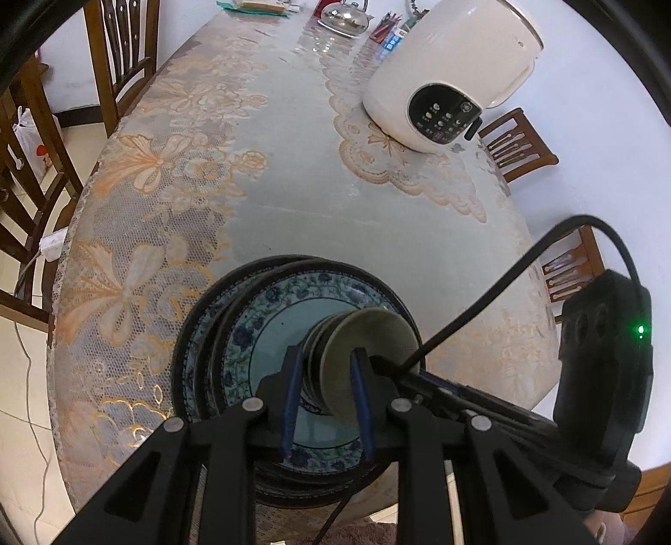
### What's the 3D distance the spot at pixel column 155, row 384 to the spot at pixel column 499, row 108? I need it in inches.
67.8

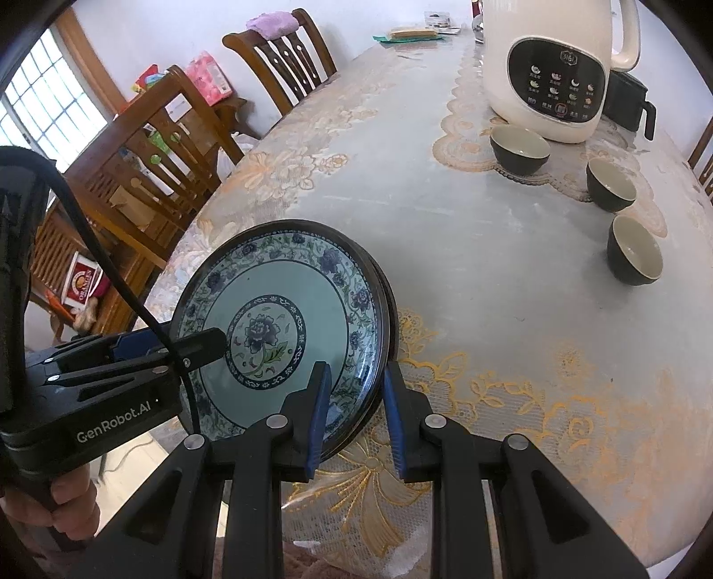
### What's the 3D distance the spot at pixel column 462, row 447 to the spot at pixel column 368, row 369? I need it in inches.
2.7

